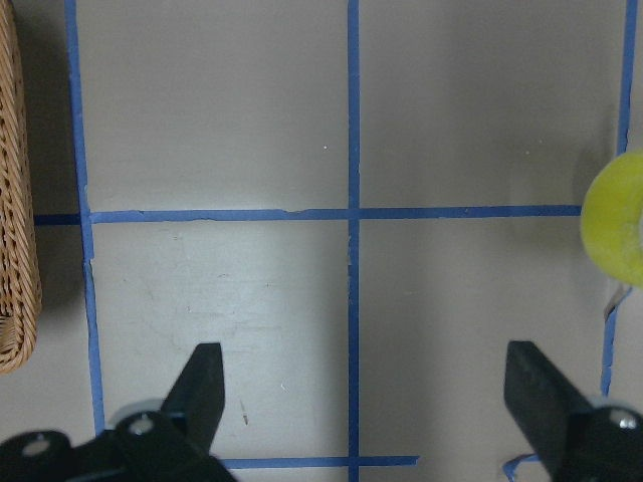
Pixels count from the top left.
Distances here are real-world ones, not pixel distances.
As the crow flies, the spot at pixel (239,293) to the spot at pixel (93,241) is 0.137 m.
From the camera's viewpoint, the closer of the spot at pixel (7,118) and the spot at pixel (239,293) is the spot at pixel (7,118).
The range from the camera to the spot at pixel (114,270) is 0.422 m.
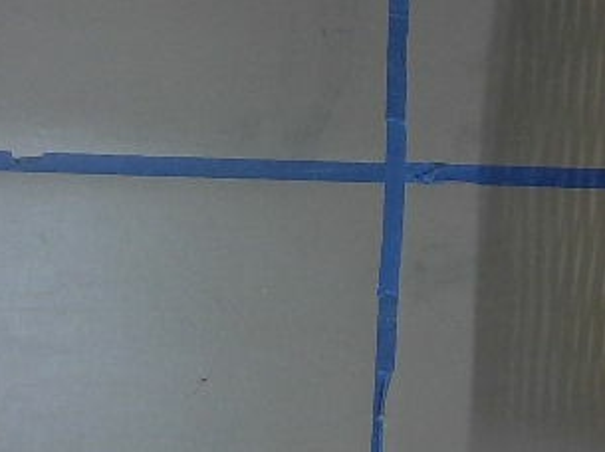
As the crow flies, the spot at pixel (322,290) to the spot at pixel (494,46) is 0.147 m.
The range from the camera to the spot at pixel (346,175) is 0.455 m.
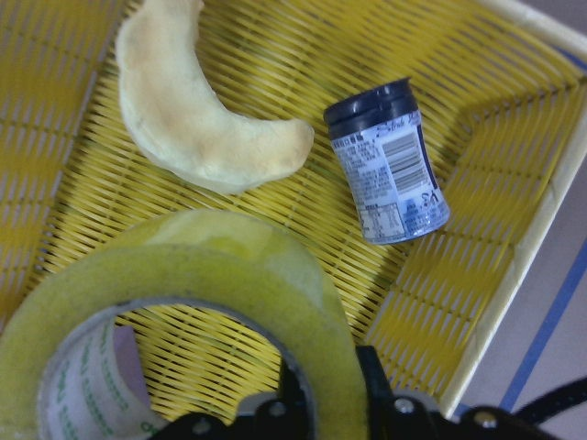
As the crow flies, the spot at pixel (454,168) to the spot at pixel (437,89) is 0.047 m.
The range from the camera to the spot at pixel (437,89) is 0.247 m.
